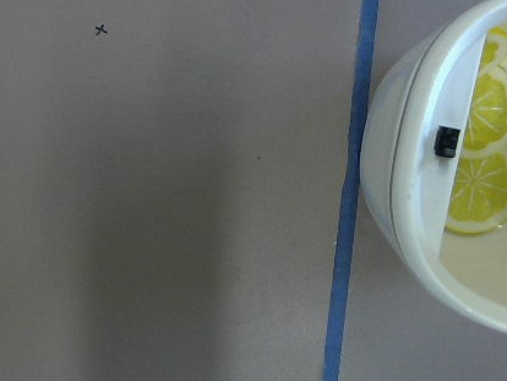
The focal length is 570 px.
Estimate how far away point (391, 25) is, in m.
0.35
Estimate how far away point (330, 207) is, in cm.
35.5
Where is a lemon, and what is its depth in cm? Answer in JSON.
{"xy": [486, 186], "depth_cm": 34.6}
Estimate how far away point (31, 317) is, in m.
0.37
